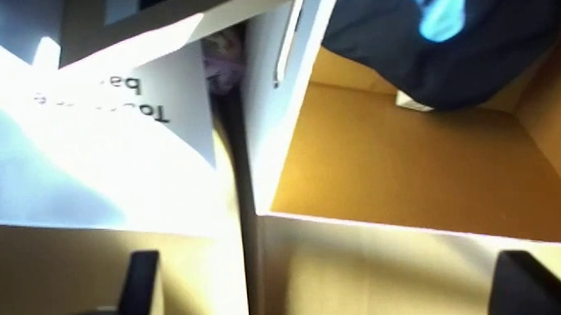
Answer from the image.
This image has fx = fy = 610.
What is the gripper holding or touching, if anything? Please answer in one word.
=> Nothing
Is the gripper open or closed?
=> The gripper is open.
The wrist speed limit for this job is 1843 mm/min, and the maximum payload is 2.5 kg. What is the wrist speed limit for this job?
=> 1843 mm/min
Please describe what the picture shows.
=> The picture shows an upside-down view of a white sheet with black printed text beside an open cardboard box with white edges, which contains dark fabric bearing a light blue patch.
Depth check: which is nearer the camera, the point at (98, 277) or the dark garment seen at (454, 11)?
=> The point at (98, 277), by the look of it.
